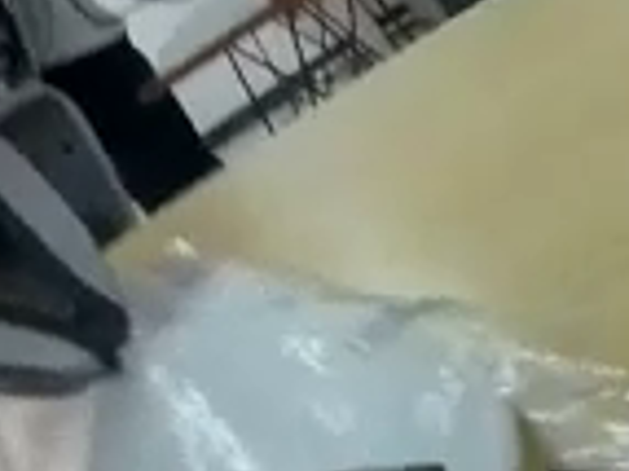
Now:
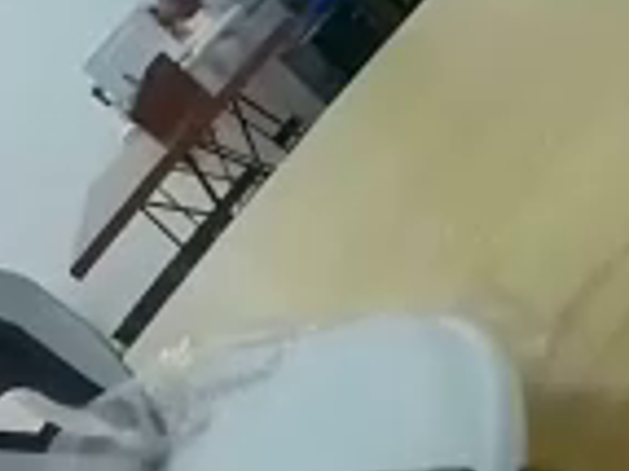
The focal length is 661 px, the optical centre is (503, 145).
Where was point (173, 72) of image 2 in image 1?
out of view
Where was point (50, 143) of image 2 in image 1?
out of view
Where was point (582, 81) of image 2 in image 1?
out of view
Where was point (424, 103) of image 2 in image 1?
[550, 68]
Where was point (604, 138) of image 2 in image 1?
out of view
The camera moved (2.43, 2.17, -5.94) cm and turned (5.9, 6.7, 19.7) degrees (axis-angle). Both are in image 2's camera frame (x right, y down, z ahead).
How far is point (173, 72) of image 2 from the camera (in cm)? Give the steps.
Same point in image 1: out of view, so can't triangulate
Depth ≈ 138.7 cm
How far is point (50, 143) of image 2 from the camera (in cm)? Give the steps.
Same point in image 1: out of view, so can't triangulate
Depth ≈ 273.6 cm
